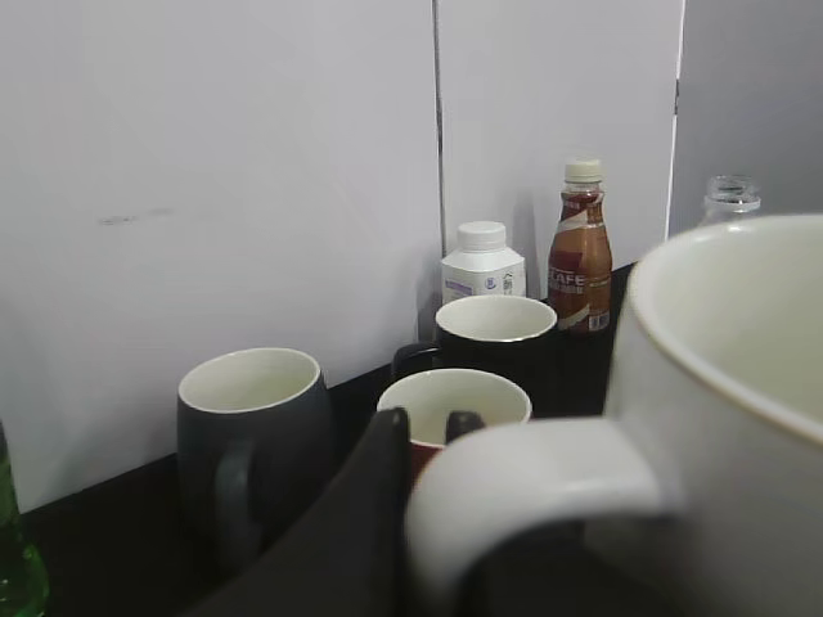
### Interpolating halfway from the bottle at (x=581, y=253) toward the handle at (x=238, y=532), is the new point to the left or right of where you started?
Left

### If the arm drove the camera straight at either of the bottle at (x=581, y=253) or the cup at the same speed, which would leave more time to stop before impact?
The bottle

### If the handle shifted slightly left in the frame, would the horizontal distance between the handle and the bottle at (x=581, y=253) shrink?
No

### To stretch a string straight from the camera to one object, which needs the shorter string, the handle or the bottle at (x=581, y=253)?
The handle

